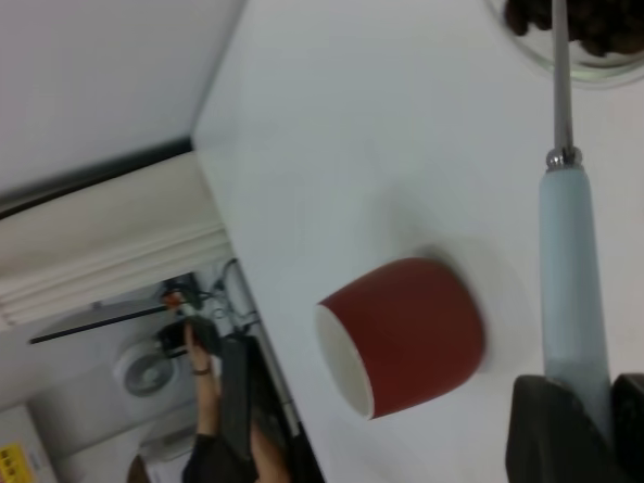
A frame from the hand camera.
### Please identify which of pixel column 565, row 450 and pixel column 299, row 11 is nearest the camera.
Pixel column 565, row 450.

### Distance, pixel column 142, row 221 to pixel column 55, row 482?
Roughly 239.2 centimetres.

### Looking at this photo, what's the depth of pixel column 55, row 482?
Roughly 289.0 centimetres.

### Please determine how far apart pixel column 293, row 271 and pixel column 299, row 11 are.
Roughly 32.1 centimetres.

### Pixel column 142, row 221 — depth?
Roughly 95.1 centimetres.

